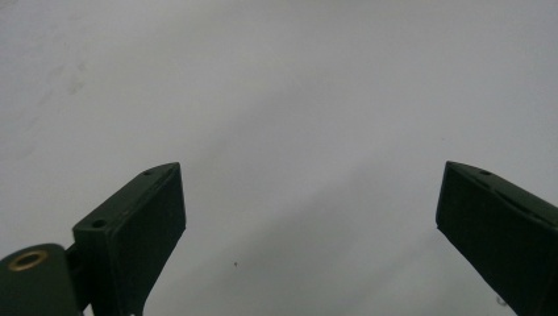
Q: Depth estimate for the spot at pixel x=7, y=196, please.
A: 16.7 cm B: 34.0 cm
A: A: 16.7 cm
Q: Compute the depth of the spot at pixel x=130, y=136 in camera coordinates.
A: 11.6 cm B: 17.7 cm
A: B: 17.7 cm
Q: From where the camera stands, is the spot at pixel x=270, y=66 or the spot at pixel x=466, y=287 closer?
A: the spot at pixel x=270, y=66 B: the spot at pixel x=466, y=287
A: B: the spot at pixel x=466, y=287
